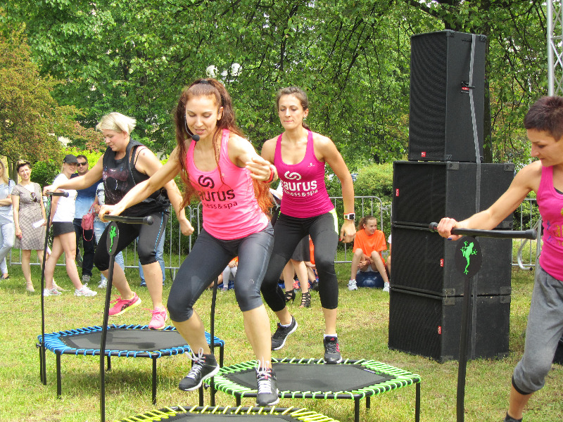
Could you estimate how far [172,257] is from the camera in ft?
43.0

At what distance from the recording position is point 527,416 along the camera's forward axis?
4492mm

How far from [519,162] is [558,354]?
29.7 feet

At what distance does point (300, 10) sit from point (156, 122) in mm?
10426

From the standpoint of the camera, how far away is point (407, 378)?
13.9ft

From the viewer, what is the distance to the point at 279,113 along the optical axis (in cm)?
515

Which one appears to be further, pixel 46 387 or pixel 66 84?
pixel 66 84

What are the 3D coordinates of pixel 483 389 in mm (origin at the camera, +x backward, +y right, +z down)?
(-5102, 1622, 1430)

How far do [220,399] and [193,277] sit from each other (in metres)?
1.44

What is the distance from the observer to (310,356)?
603 cm

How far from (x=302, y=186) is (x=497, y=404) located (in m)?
2.21

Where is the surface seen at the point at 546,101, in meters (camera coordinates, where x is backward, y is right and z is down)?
(-3.26, 1.36, -0.56)

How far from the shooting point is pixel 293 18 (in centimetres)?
1027

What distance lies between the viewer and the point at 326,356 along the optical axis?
4.95 metres

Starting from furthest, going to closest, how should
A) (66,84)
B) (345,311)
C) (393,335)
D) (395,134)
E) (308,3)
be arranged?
(66,84), (395,134), (308,3), (345,311), (393,335)

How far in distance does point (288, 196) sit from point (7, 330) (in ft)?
13.3

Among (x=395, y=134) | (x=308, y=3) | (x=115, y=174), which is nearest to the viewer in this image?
(x=115, y=174)

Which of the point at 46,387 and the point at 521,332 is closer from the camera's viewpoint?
the point at 46,387

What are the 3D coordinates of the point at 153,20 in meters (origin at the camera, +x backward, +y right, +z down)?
(-11.31, -2.28, -3.40)

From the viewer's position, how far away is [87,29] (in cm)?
1767

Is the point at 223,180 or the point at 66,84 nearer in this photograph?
the point at 223,180

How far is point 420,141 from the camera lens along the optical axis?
6.32 m

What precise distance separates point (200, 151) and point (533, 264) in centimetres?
1043
